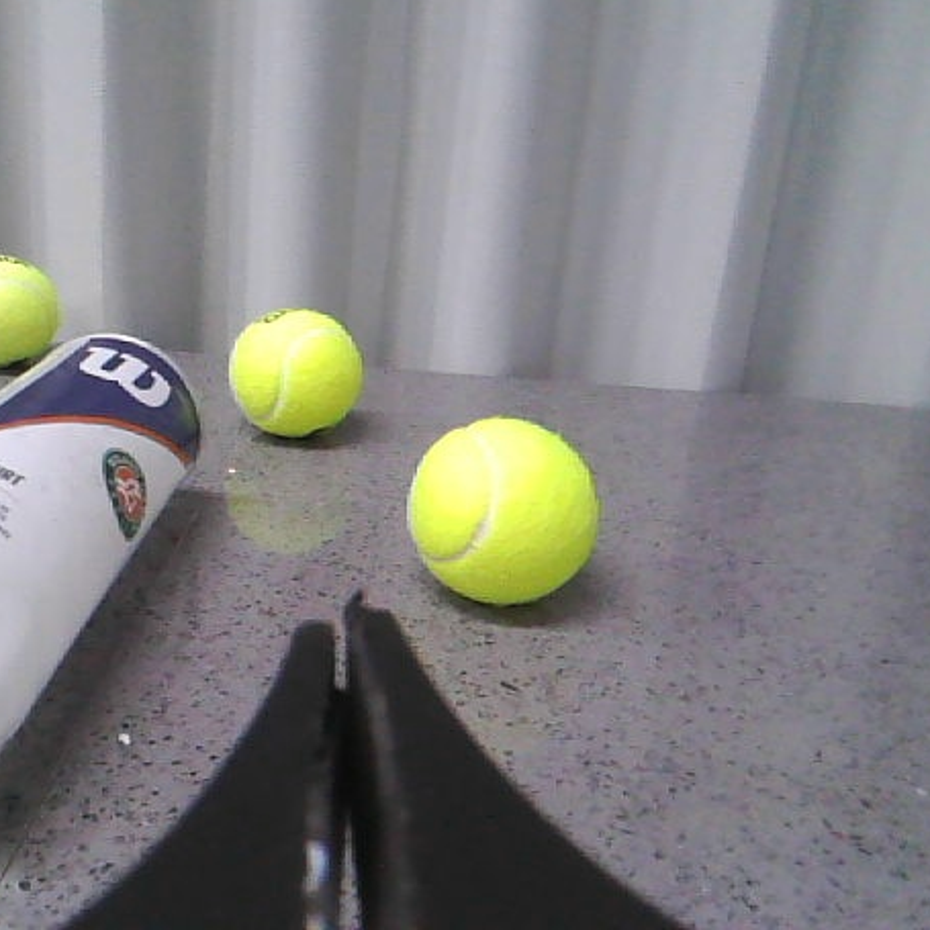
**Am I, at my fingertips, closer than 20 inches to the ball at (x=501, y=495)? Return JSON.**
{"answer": true}

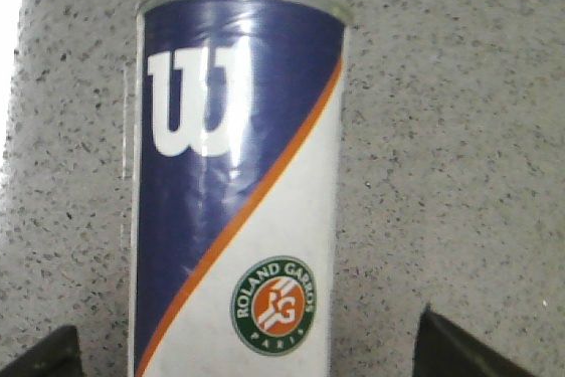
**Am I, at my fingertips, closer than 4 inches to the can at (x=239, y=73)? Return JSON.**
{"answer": true}

